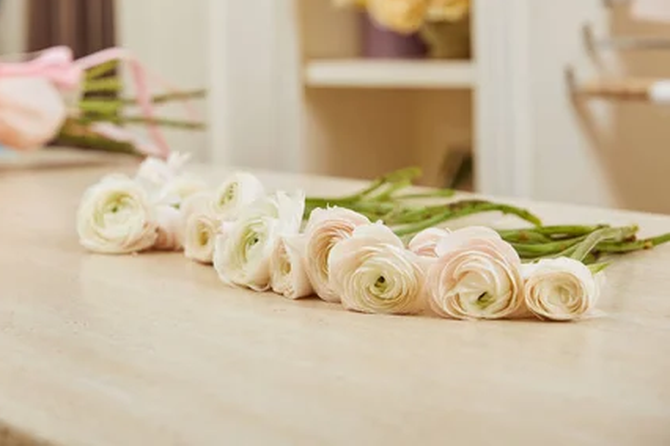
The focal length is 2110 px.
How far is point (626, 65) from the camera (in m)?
2.71
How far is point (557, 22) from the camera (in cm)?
263.5
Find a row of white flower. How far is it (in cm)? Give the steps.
Pixel: (327, 248)
Edge pixels: (82, 201), (596, 300)
Size in pixels = √((596 − 82)² + (300 − 201)²) = 523 px
Real size ≈ 39.7 cm
Depth = focal length × real size ÷ size in pixels = 2110 × 39.7 ÷ 523 = 160.2 cm
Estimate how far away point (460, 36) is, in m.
2.76
